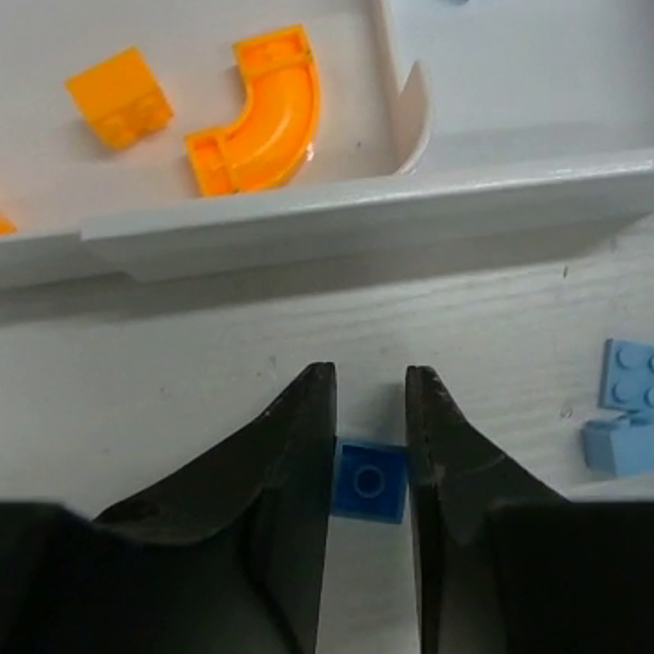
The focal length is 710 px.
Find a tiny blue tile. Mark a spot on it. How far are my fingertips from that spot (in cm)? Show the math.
Where the fingertips would meet: at (381, 380), depth: about 14.9 cm
Tiny blue tile: at (372, 472), depth: about 15.2 cm
Ahead = object depth - fingertip depth = 15.2 - 14.9 = 0.3 cm
Right of the fingertips: about -0.2 cm
Down from the fingertips: about 2.0 cm
Straight-line distance = sqrt(ahead^2 + right^2 + down^2) = sqrt(0.3^2 + (-0.2)^2 + 2.0^2) = 2.0 cm
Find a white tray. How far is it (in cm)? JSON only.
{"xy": [618, 67], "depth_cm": 17.2}
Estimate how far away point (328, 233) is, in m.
0.134
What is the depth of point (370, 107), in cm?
16.0
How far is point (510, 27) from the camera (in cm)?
17.0
